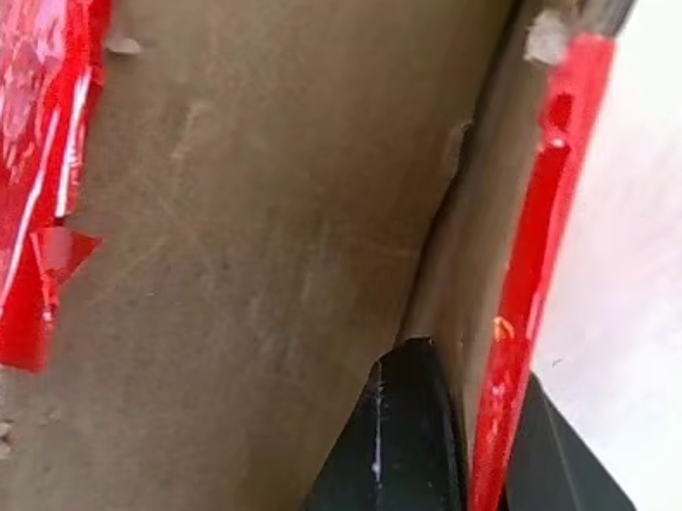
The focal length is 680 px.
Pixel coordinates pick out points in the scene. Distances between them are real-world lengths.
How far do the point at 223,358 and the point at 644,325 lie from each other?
8.3cm

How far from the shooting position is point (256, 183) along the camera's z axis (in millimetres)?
81

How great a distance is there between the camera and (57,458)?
0.079m

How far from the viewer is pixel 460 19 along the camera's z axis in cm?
8.8

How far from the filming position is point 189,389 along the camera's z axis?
8.5 cm

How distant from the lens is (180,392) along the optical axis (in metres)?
0.085

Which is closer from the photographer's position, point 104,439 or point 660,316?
point 104,439

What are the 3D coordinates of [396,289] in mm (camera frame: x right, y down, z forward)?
(8, 5, 100)

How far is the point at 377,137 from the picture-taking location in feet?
0.290

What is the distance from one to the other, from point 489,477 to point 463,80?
0.054 m

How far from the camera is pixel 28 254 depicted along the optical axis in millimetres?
69

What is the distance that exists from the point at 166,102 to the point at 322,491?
4.1cm

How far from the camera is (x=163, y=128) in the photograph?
7.2cm

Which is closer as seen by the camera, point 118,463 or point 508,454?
point 508,454

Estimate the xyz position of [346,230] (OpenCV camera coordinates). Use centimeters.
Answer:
(0.1, -0.3, 9.1)

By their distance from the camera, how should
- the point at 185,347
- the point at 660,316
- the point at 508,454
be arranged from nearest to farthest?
1. the point at 508,454
2. the point at 185,347
3. the point at 660,316

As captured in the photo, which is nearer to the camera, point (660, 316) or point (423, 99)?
point (423, 99)

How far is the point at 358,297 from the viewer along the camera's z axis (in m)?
0.096

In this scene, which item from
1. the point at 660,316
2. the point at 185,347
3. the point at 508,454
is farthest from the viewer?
the point at 660,316

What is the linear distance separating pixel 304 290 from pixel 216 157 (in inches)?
0.89

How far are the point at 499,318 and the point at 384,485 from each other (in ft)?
0.062

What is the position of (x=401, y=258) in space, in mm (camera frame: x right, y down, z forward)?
(9, 0, 98)

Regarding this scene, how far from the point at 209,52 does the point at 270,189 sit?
0.017 m
